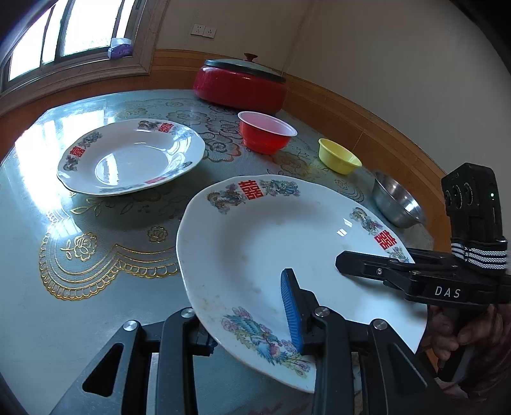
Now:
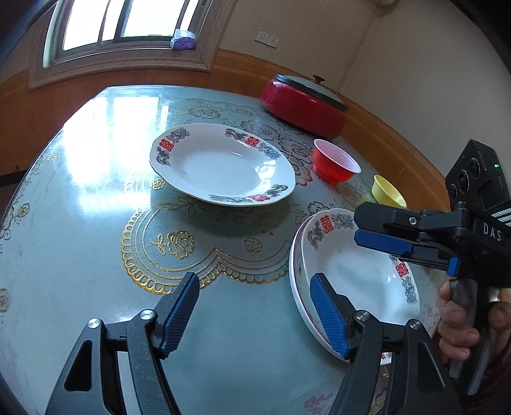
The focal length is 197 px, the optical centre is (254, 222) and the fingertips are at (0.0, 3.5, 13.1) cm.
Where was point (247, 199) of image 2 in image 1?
[139, 184]
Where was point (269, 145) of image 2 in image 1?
[182, 127]
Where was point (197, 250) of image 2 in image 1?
[99, 250]
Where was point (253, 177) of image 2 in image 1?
[162, 162]
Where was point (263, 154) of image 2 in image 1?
[175, 137]
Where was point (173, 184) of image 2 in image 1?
[71, 187]
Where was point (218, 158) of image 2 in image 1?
[130, 152]
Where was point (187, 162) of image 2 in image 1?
[97, 164]
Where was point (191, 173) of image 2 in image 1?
[99, 172]
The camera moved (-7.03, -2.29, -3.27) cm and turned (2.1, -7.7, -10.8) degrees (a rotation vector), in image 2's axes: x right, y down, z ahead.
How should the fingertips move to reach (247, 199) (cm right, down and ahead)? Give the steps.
Match in image 1: (139, 184)
Lens distortion: too large to triangulate
Depth ~ 20.8 cm
Right of the camera = (x - centre x) * depth / focal length = (247 - 254) * 20.8 / 197 = -0.7 cm
Down from the camera = (y - centre y) * depth / focal length = (199 - 222) * 20.8 / 197 = -2.4 cm
From the fingertips = (right, down, depth) - fingertips = (-0.7, -2.4, 20.8) - (0.0, 3.5, 13.1) = (-0.7, -5.9, 7.7) cm
Between the fingers? no
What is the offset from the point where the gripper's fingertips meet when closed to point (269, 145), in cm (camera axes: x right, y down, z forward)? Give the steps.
Match in image 1: (182, 127)
Lens distortion: too large to triangulate
Depth ~ 31.4 cm
Right of the camera ~ 2.5 cm
Down from the camera ~ -13.0 cm
From the fingertips = (right, down, depth) - fingertips = (2.5, -13.0, 31.4) - (0.0, 3.5, 13.1) = (2.5, -16.5, 18.3) cm
Between the fingers? no
